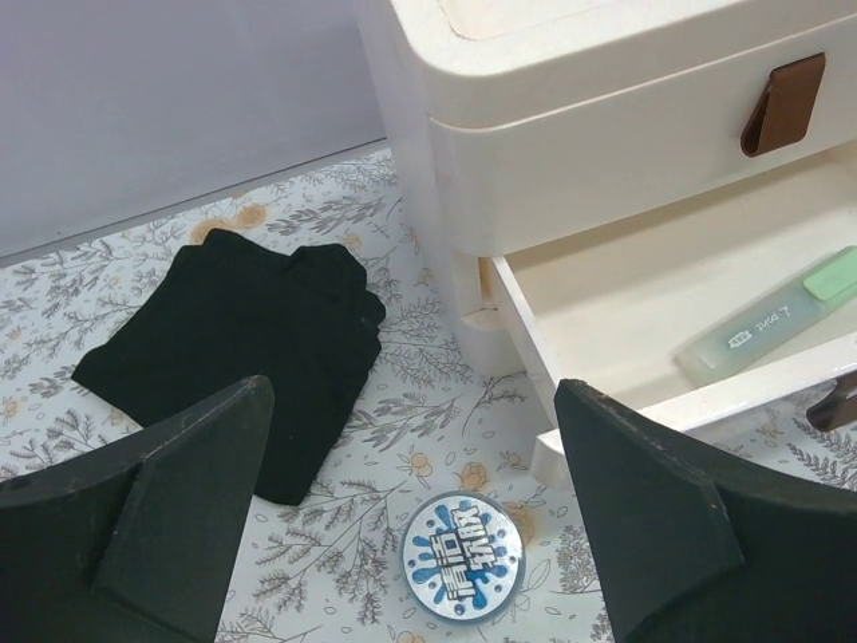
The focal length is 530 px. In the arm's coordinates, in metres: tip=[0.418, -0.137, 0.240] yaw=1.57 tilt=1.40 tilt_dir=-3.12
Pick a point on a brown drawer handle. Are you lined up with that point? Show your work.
Brown drawer handle: at (781, 117)
Going straight down, the gripper lands at: (450, 501)
Gap right in the image ≈ 0.141 m
Gap up in the image ≈ 0.113 m
Image right, in the arm's axes = (cos(yaw), sin(yaw)) = (cos(1.57), sin(1.57)) = (0.001, 1.000)
Image up, in the arm's axes = (-sin(yaw), cos(yaw)) = (-1.000, 0.001)
Move = gap right × image right + gap up × image up = 0.141 × (0.001, 1.000) + 0.113 × (-1.000, 0.001) = (-0.113, 0.141) m
New position = tip + move = (0.418, -0.137) + (-0.113, 0.141) = (0.305, 0.004) m
Length of the move = √((-0.113)² + 0.141²) = 0.181 m
Lined up (within 0.02 m)? 0.181 ≥ 0.02, so no
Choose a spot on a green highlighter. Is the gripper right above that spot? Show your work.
Green highlighter: at (766, 324)
Going straight down, the gripper lands at: (450, 501)
Gap right in the image ≈ 0.166 m
Gap up in the image ≈ 0.075 m
Image right, in the arm's axes = (cos(yaw), sin(yaw)) = (cos(1.57), sin(1.57)) = (0.001, 1.000)
Image up, in the arm's axes = (-sin(yaw), cos(yaw)) = (-1.000, 0.001)
Move = gap right × image right + gap up × image up = 0.166 × (0.001, 1.000) + 0.075 × (-1.000, 0.001) = (-0.075, 0.166) m
New position = tip + move = (0.418, -0.137) + (-0.075, 0.166) = (0.343, 0.029) m
Length of the move = √((-0.075)² + 0.166²) = 0.182 m
Lined up (within 0.02 m)? 0.182 ≥ 0.02, so no
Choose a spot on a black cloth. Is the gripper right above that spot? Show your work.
Black cloth: at (239, 308)
Going straight down, the gripper lands at: (450, 501)
Gap right in the image ≈ -0.166 m
Gap up in the image ≈ 0.159 m
Image right, in the arm's axes = (cos(yaw), sin(yaw)) = (cos(1.57), sin(1.57)) = (0.001, 1.000)
Image up, in the arm's axes = (-sin(yaw), cos(yaw)) = (-1.000, 0.001)
Move = gap right × image right + gap up × image up = -0.166 × (0.001, 1.000) + 0.159 × (-1.000, 0.001) = (-0.159, -0.166) m
New position = tip + move = (0.418, -0.137) + (-0.159, -0.166) = (0.259, -0.303) m
Length of the move = √((-0.159)² + (-0.166)²) = 0.230 m
Lined up (within 0.02 m)? 0.230 ≥ 0.02, so no
